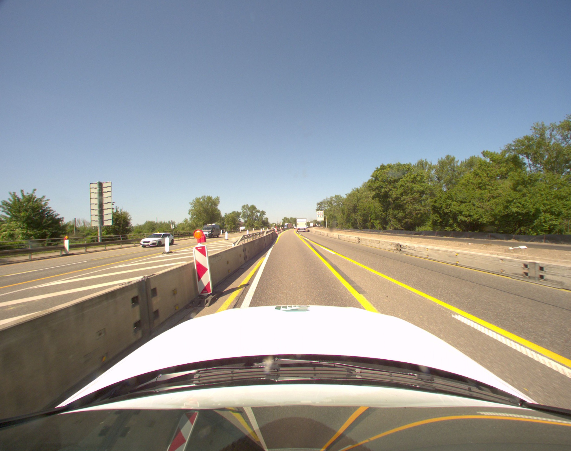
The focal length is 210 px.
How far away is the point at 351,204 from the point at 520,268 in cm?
4163

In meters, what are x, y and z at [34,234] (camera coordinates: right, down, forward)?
(-24.60, 0.97, 20.60)

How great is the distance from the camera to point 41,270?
10782 millimetres

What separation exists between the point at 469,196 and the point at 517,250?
11.7 m

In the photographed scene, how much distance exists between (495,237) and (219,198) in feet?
207

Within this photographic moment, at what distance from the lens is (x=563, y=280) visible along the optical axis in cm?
476

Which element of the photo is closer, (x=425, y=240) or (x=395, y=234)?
(x=425, y=240)

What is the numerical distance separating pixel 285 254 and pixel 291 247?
3236 mm

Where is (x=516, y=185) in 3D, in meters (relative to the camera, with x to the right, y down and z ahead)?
(15.92, -2.66, 14.97)

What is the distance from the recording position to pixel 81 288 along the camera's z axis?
713cm

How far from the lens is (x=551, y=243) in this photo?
38.5ft

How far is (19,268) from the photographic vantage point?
11.6 meters

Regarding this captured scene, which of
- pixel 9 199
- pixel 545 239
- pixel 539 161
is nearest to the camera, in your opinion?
pixel 545 239

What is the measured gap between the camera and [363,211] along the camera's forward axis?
40834 millimetres

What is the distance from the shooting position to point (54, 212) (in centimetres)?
2250

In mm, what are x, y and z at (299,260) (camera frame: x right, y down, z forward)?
(457, 1614, 9620)

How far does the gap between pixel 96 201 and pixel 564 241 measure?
134 ft

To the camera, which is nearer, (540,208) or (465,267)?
(465,267)

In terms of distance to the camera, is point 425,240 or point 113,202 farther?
point 113,202

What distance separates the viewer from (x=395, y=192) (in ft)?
97.5

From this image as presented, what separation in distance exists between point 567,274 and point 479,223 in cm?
1832

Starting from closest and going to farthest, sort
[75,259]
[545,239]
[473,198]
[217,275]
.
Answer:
1. [217,275]
2. [545,239]
3. [75,259]
4. [473,198]

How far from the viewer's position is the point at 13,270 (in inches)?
426
